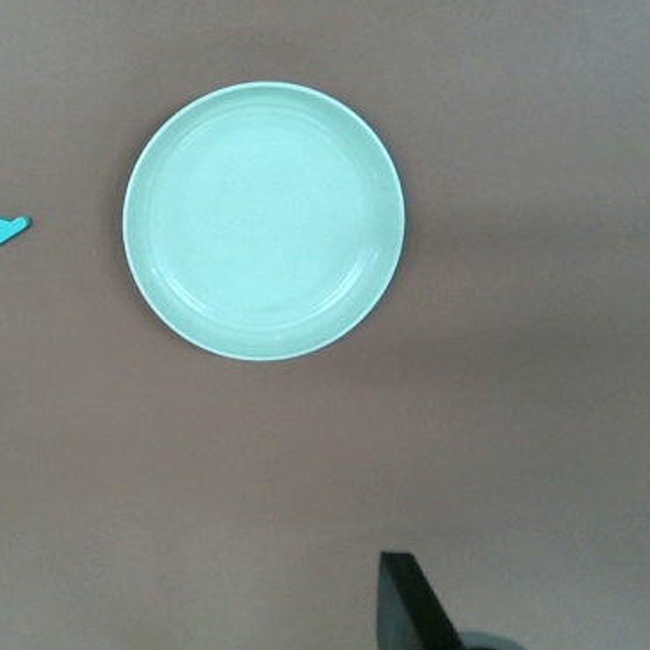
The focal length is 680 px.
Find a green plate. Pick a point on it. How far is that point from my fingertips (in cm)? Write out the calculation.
Where the fingertips would meet: at (184, 566), depth ≈ 16.4 cm
Green plate: at (266, 223), depth ≈ 49.9 cm
Forward = object depth - fingertip depth = 49.9 - 16.4 = 33.5 cm
Right of the fingertips ≈ 3.8 cm
Down from the fingertips ≈ -12.9 cm
Straight-line distance = sqrt(forward^2 + right^2 + down^2) = sqrt(33.5^2 + 3.8^2 + (-12.9)^2) = 36.1 cm
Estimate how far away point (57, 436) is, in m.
0.558
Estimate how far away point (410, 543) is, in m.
0.590
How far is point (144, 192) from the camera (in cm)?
48.1
